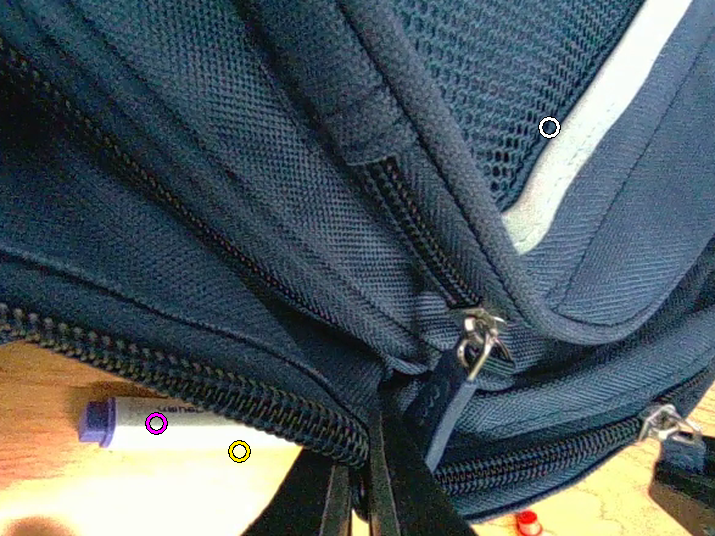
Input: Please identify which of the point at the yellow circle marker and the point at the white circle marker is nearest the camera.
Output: the point at the white circle marker
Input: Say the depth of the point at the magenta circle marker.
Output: 12.6 cm
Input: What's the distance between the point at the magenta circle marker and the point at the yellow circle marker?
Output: 3.0 cm
